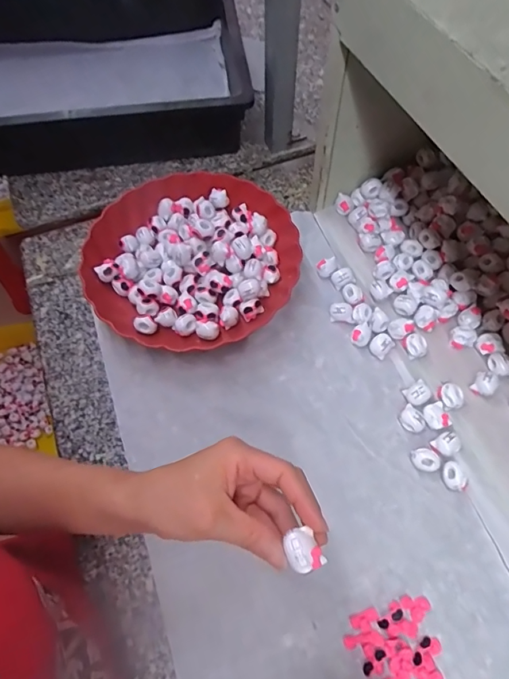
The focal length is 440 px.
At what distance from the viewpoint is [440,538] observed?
1.323 feet

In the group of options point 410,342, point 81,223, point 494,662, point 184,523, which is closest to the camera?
point 184,523

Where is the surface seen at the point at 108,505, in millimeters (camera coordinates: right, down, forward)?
(-98, 112, 295)

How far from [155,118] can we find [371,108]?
259mm

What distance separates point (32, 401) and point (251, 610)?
36.97 inches

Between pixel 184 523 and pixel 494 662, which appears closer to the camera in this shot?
pixel 184 523

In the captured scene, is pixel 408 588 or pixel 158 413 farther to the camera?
pixel 158 413

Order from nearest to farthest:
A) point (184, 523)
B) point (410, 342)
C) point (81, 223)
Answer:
point (184, 523)
point (410, 342)
point (81, 223)

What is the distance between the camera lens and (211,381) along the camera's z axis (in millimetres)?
466

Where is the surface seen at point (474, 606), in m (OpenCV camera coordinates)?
(0.191, 0.232, 0.381)

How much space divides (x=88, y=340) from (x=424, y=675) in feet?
1.475

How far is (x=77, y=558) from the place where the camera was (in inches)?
15.82

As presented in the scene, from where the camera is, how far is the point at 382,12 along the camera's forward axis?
322 mm

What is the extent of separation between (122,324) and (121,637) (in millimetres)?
298

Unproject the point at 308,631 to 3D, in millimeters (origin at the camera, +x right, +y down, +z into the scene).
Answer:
(46, 248, 371)

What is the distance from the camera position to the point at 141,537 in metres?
0.408

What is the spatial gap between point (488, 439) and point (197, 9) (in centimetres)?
74.9

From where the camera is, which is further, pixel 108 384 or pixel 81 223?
pixel 81 223

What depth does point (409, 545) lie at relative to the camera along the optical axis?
1.316 ft

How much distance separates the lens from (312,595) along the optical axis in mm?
385

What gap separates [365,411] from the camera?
0.459 meters

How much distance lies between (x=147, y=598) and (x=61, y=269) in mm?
379

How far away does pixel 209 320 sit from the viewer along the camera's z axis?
490 mm
